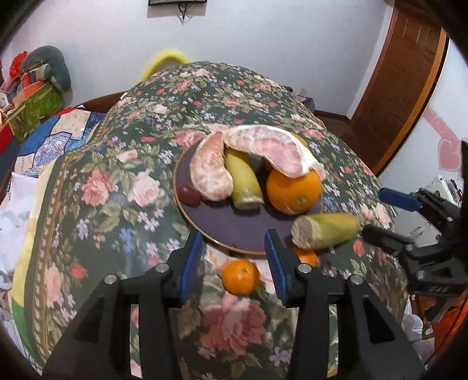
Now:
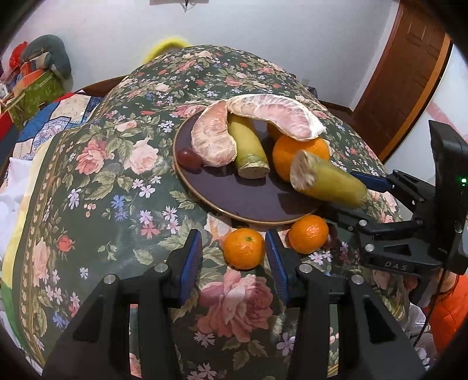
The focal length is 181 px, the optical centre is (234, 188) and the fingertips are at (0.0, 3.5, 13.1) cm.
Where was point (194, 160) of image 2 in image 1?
[193, 196]
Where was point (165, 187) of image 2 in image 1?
[168, 220]
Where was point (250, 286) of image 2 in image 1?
[245, 308]
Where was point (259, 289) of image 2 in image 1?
[253, 311]
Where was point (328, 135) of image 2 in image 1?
[322, 157]
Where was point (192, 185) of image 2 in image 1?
[192, 220]
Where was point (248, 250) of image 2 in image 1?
[243, 279]
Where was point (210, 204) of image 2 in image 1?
[209, 237]
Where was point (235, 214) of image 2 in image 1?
[232, 246]
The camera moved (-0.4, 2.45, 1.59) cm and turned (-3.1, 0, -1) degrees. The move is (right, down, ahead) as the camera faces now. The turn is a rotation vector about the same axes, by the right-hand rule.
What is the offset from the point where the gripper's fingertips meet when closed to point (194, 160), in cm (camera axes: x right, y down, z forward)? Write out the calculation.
Same point in image 1: (193, 196)
Lens distortion: too large to triangulate
Estimated depth ≈ 17.1 cm
Right of the camera ≈ -3.9 cm
Down from the camera ≈ -2.8 cm
Offset = (right, down, depth) - fingertips = (-3.9, -2.8, 17.1) - (0.0, 3.5, 13.1) = (-3.9, -6.3, 4.0) cm
Would the fingertips close on that exact spot? no
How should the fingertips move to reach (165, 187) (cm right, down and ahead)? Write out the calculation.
Same point in image 1: (168, 220)
Lens distortion: too large to triangulate
Estimated depth ≈ 16.9 cm
Right of the camera ≈ -6.8 cm
Down from the camera ≈ -0.1 cm
Offset = (right, down, depth) - fingertips = (-6.8, -0.1, 16.9) - (0.0, 3.5, 13.1) = (-6.8, -3.6, 3.8) cm
Would the fingertips close on that exact spot? no
